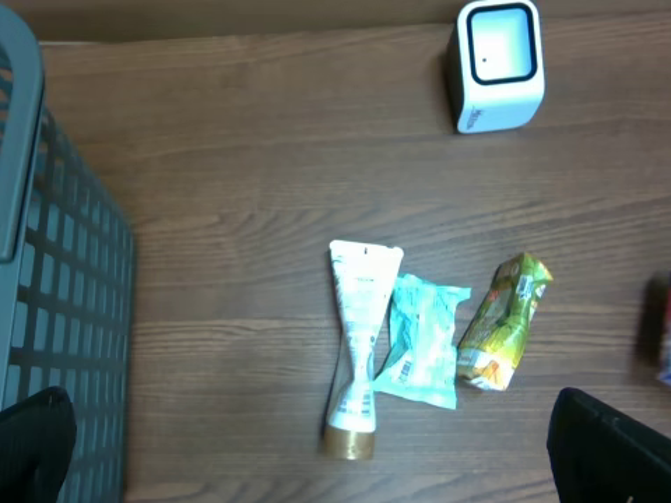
The longest measurement of the yellow-green packet at (495, 337) is around 13.7cm.
In camera coordinates, the yellow-green packet at (495, 337) has a depth of 42.5cm.
